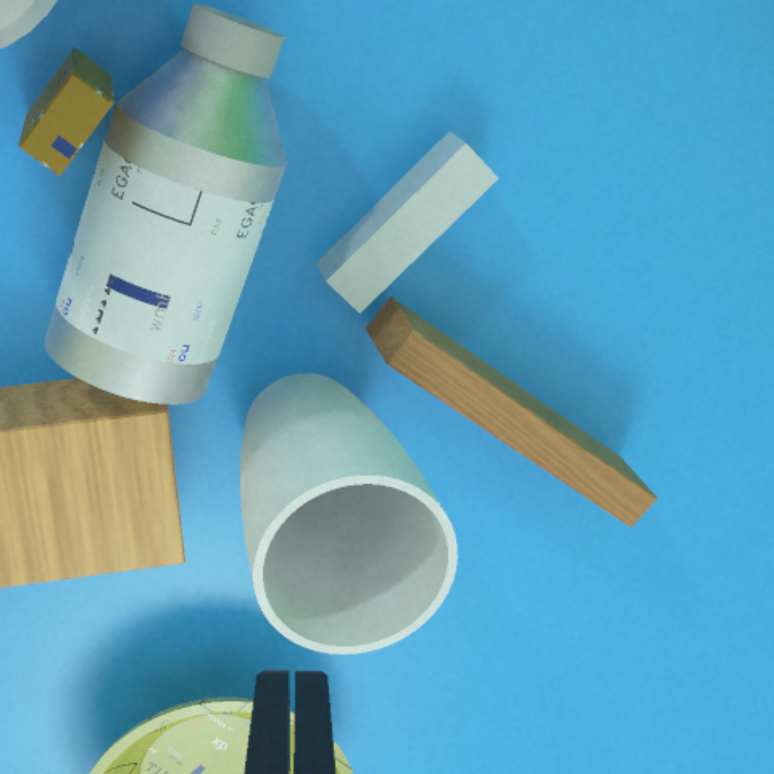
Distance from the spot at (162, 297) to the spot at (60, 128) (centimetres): 6.0 centimeters
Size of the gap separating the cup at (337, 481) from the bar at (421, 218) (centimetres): 2.9 centimeters
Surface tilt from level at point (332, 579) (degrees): 87 degrees
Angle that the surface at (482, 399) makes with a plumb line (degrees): 90 degrees
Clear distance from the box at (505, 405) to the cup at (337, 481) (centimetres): 1.7 centimeters
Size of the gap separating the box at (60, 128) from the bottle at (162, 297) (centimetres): 0.3 centimeters
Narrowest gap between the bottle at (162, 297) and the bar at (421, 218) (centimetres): 3.1 centimeters
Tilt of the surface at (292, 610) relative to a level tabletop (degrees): 89 degrees
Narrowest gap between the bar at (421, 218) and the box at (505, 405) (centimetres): 1.2 centimeters
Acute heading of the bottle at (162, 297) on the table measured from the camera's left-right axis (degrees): 68 degrees
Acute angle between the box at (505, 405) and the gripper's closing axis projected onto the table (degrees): 38 degrees
